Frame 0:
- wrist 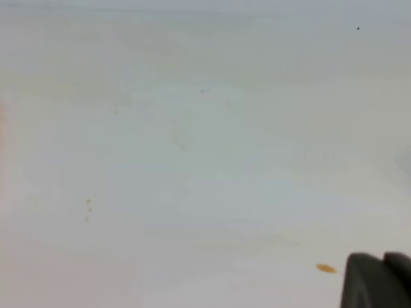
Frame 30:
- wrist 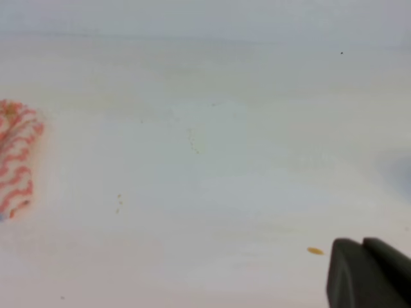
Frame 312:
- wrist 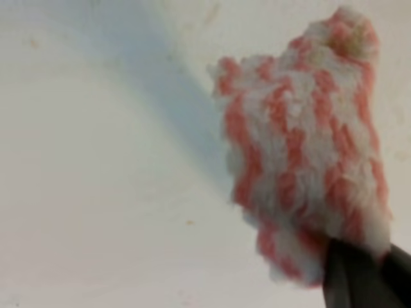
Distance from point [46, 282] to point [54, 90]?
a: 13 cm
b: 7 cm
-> a
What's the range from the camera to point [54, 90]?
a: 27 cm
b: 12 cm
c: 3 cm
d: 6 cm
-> a
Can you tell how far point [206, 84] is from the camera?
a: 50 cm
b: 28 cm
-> b
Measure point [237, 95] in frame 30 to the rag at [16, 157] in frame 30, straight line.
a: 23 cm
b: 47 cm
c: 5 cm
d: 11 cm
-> a
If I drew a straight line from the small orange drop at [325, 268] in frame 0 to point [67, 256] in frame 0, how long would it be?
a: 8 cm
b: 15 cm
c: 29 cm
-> b
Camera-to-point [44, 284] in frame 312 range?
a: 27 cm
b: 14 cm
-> a
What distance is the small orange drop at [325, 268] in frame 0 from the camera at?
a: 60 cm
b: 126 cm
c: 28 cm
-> c
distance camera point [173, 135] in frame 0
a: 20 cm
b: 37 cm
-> b
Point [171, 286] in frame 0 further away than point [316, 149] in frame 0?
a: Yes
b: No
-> b
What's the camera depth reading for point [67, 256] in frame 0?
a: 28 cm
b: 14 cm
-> a
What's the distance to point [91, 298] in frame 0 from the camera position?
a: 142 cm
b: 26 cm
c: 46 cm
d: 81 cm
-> b
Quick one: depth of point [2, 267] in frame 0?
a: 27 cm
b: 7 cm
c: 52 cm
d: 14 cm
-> a
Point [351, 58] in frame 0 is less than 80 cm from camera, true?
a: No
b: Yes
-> b
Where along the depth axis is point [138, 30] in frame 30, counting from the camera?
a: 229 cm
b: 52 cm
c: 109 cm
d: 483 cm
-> b
